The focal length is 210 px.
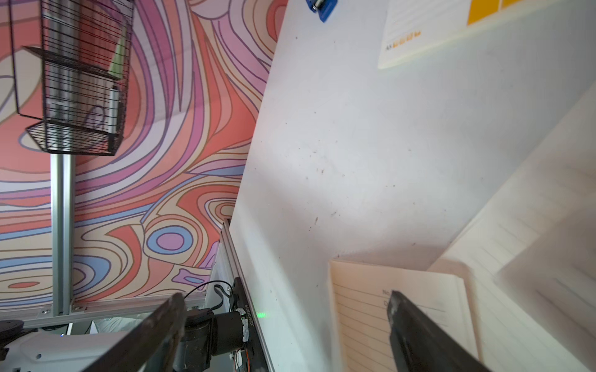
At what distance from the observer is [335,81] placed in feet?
0.955

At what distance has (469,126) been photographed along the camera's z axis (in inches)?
6.05

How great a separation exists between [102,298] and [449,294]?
82.5cm

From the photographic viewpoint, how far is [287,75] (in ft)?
1.365

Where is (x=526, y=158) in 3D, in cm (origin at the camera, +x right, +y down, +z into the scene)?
(14.5, -1.5, 12.6)

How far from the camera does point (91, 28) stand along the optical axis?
37.8 cm

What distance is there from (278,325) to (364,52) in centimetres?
38.6

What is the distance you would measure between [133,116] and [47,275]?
43.5cm

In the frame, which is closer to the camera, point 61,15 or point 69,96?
point 61,15

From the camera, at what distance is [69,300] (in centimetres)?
53.7

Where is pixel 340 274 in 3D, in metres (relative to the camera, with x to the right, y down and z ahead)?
(0.059, 0.095, 0.240)

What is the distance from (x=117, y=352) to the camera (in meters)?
0.063

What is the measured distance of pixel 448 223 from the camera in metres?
0.157

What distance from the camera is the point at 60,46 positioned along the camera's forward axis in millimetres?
360

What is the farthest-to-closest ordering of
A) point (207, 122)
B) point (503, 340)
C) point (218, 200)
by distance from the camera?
point (218, 200)
point (207, 122)
point (503, 340)

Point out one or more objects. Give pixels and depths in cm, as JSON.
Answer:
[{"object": "lined leaf", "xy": [361, 300], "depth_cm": 21.3}]

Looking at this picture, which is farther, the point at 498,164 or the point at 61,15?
the point at 61,15

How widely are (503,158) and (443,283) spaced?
0.293ft
